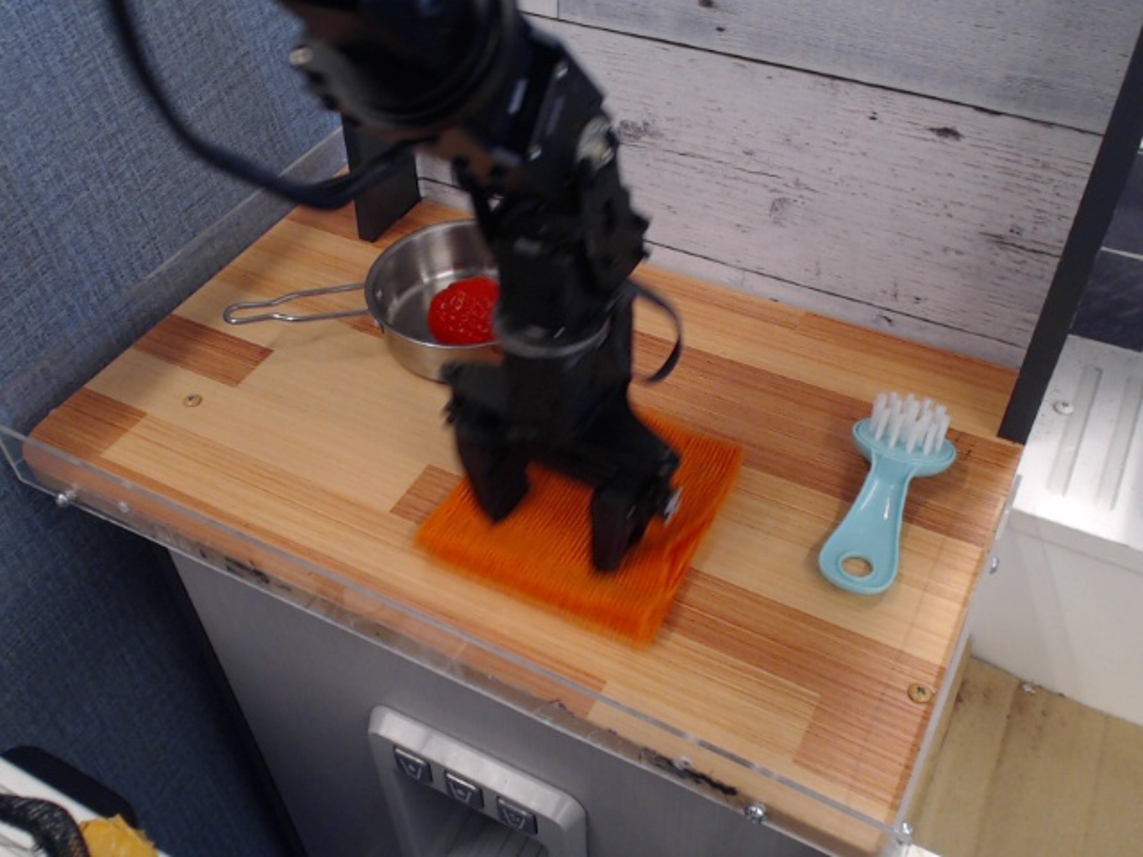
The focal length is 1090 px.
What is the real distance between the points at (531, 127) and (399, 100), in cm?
5.1
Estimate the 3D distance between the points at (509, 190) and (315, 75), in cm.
7.0
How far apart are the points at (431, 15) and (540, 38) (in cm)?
5.5
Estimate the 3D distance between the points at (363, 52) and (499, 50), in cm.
3.0
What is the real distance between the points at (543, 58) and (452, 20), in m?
0.054
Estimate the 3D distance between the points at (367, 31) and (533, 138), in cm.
7.1
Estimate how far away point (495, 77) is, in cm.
24.7
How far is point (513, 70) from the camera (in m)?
0.277
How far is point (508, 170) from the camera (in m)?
0.298
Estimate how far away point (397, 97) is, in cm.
24.5
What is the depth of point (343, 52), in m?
0.247
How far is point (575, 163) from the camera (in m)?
0.311
